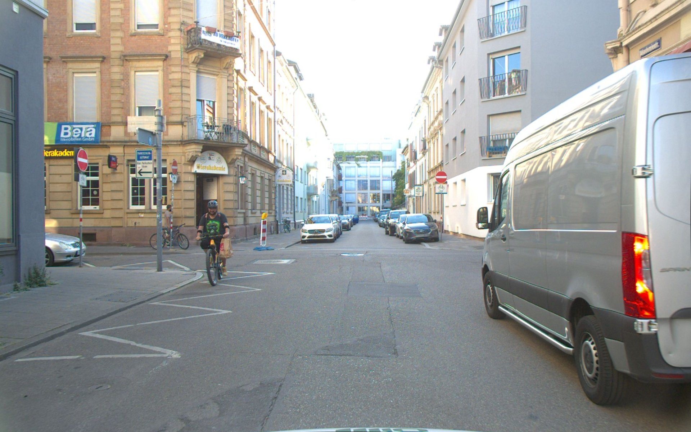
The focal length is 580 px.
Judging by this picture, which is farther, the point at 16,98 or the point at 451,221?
the point at 451,221

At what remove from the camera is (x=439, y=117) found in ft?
141

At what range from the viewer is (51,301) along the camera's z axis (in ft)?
31.3

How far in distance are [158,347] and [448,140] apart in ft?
108

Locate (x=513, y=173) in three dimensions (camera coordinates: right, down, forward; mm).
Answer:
(2067, -471, 7384)

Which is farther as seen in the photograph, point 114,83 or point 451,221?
point 451,221

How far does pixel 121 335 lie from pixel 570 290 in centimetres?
543

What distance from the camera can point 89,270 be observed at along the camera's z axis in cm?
1550

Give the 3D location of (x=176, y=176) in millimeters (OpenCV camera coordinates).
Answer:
(-7322, -1436, 24289)

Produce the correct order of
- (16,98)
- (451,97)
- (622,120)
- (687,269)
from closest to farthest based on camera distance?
1. (687,269)
2. (622,120)
3. (16,98)
4. (451,97)

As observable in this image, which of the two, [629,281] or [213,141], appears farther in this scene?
[213,141]

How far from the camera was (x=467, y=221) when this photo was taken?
3099 centimetres

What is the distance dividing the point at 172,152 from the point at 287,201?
22.2 metres

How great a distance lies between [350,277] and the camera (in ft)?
42.2

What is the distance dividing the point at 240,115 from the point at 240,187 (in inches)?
139

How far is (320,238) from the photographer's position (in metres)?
30.7

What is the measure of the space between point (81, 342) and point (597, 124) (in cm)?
616

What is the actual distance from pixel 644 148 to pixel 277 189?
37930 mm

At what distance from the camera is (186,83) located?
2613 centimetres

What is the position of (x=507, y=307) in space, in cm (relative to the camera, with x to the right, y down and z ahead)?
(223, 129, 832)

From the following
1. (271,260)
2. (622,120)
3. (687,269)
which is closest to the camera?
(687,269)

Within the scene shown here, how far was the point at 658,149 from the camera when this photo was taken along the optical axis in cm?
406

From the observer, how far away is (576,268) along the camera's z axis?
17.0 ft
